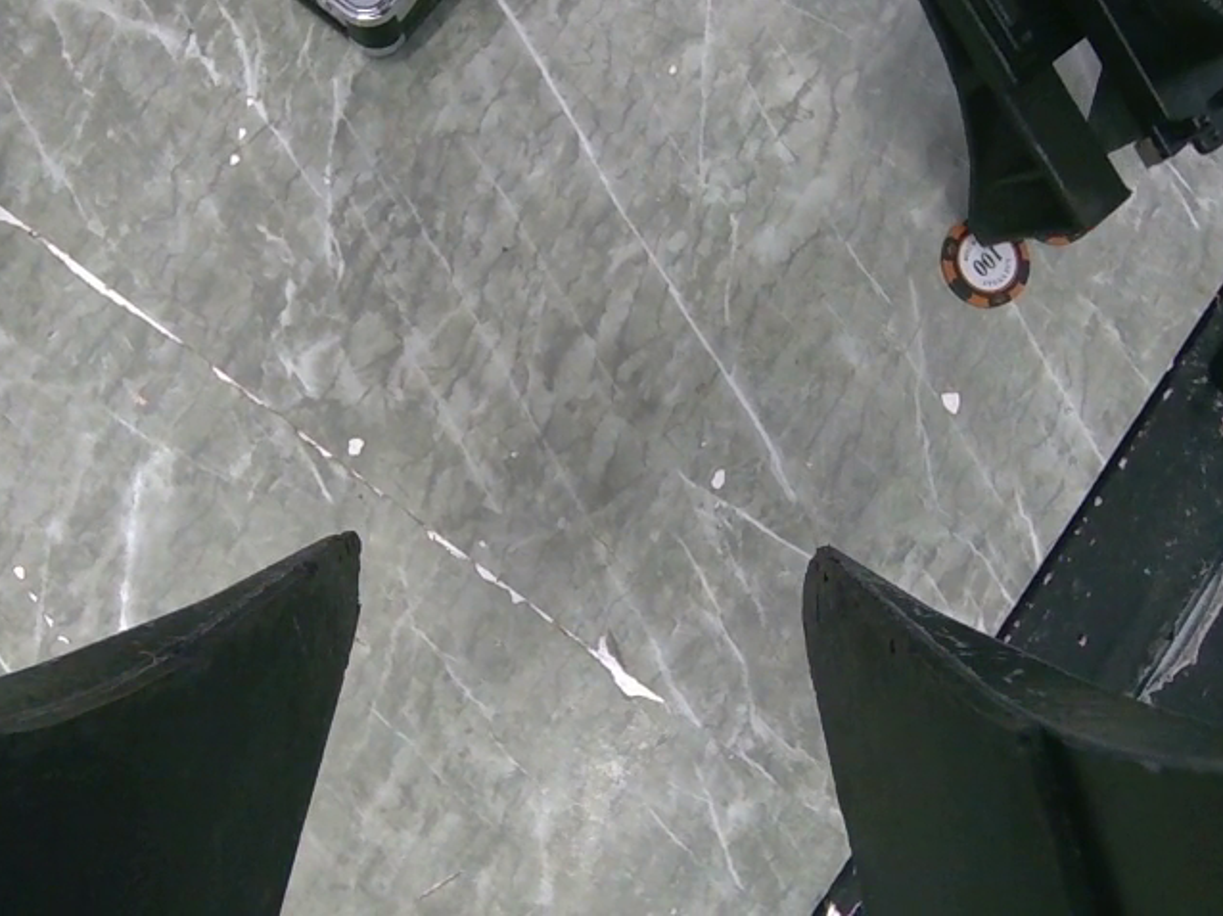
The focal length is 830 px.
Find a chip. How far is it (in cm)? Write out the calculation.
Position in the image: (984, 273)
Edges: (941, 254), (1024, 283)
Span in the image = √((1024 - 941)² + (283 - 254)²) = 88 px
Actual span ≈ 3.9 cm
Distance = focal length × actual span / span in the image = 830 × 3.9 / 88 = 36.8 cm
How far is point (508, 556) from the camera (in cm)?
32.2
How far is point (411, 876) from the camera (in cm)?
31.0
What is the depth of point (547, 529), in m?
0.325
